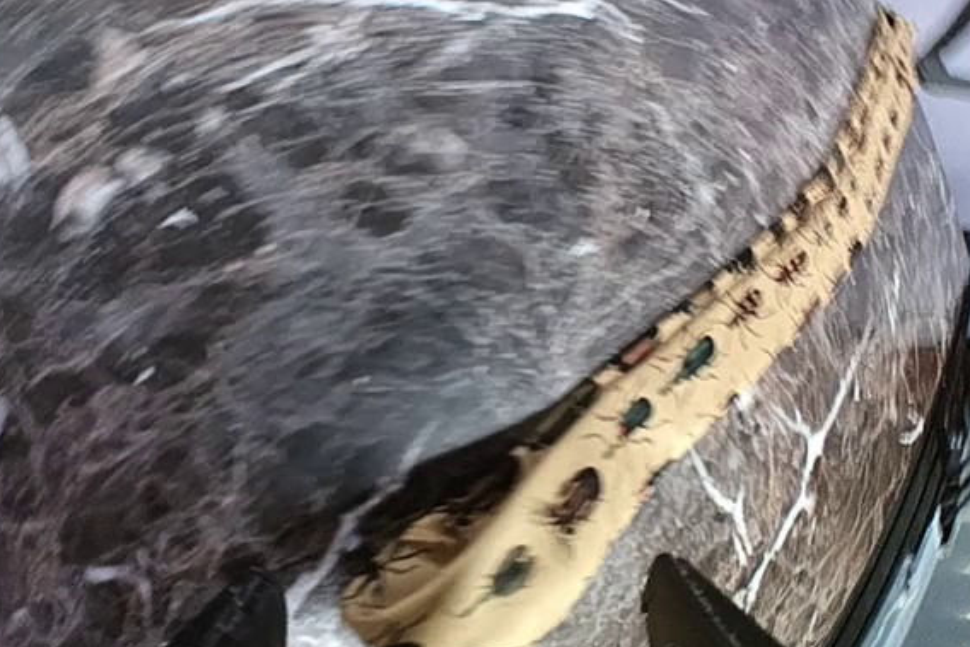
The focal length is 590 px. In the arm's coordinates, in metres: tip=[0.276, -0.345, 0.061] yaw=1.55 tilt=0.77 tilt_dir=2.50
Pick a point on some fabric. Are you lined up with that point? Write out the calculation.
Fabric: pixel (458, 600)
Spot straight below the gripper: (393, 554)
Error right in the image ~ 0.009 m
Error up in the image ~ -0.009 m
Image right, in the arm's axes = (cos(yaw), sin(yaw)) = (cos(1.55), sin(1.55)) = (0.021, 1.000)
Image up, in the arm's axes = (-sin(yaw), cos(yaw)) = (-1.000, 0.021)
Move = error right * image right + error up * image up = 0.009 * (0.021, 1.000) + (-0.009) * (-1.000, 0.021) = (0.009, 0.009) m
Target = tip + move = (0.276, -0.345) + (0.009, 0.009) = (0.285, -0.336) m
Distance to move = sqrt(0.009**2 + 0.009**2) = 0.013 m
Lined up (within 0.02 m)? 0.013 < 0.02, so yes
